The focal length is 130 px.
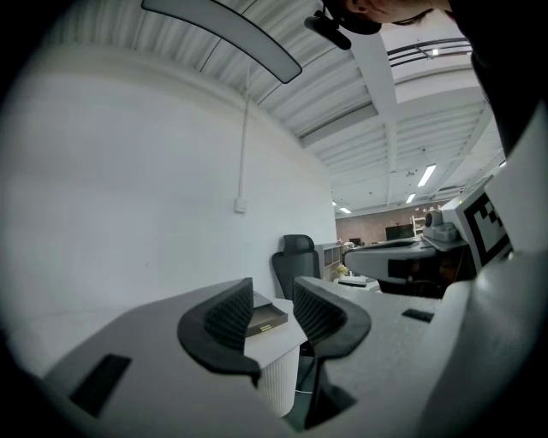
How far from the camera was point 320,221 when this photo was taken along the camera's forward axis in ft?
6.049

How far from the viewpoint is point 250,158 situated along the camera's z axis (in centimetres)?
100.7

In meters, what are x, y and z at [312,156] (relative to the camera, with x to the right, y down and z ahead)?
(0.669, -1.048, 2.085)

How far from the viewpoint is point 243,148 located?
971mm

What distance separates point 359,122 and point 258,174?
150.8cm

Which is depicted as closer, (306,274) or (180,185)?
(180,185)

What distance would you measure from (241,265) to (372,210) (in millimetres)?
6371

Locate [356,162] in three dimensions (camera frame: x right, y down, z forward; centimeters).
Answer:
(180.9, -120.9, 244.0)

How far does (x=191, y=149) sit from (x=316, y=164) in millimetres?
1993

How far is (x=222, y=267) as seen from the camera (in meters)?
0.709

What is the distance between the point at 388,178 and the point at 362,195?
1.449m

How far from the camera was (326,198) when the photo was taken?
221.1cm

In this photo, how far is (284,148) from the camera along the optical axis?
1.431m

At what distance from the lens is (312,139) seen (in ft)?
5.662

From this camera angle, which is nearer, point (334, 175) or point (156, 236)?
point (156, 236)

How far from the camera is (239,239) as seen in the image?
2.719 ft

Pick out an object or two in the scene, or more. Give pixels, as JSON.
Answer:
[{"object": "box", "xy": [267, 319]}]
